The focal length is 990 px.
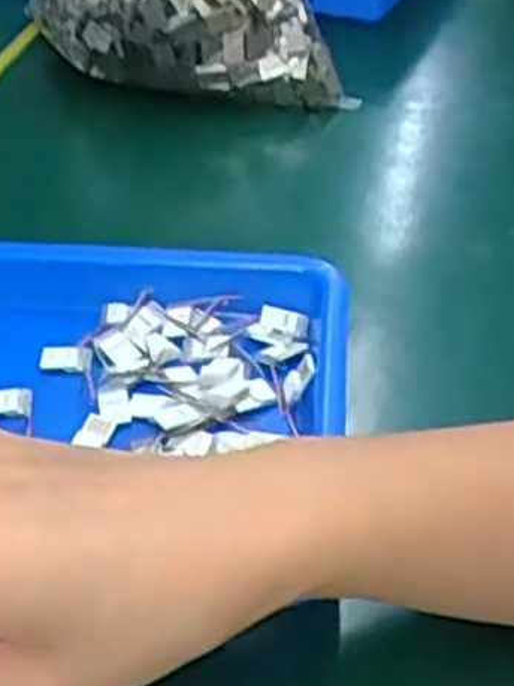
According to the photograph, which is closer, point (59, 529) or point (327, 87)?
point (59, 529)

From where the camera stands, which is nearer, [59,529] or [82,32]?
[59,529]

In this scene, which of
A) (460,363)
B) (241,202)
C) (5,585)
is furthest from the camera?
(241,202)

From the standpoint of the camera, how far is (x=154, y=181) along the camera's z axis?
0.64 meters

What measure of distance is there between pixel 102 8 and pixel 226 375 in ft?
0.90

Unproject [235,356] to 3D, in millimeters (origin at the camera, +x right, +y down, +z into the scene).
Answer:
(-9, 5, 402)

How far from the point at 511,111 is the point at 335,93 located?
0.11 metres

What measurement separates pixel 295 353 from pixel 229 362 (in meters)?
0.03

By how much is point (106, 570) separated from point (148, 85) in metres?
0.39

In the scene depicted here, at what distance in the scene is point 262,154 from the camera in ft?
1.94

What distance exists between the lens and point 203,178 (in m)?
0.62

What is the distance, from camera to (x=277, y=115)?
0.58m

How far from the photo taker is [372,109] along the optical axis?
0.57m

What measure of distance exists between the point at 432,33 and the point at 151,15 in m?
0.23

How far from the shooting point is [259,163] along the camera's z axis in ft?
1.96

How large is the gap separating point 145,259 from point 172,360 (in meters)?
0.05

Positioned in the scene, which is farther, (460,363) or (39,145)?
(39,145)

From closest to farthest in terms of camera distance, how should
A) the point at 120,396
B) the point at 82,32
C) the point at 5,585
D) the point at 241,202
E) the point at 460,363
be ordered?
the point at 5,585
the point at 120,396
the point at 460,363
the point at 82,32
the point at 241,202

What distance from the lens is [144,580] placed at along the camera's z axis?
0.794ft

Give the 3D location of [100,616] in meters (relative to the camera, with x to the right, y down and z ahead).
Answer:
(-0.038, 0.066, 0.240)

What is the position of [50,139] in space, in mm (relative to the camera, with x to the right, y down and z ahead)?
(-136, -134, 641)

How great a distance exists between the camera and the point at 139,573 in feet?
0.80

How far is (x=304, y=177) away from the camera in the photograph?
23.13 inches
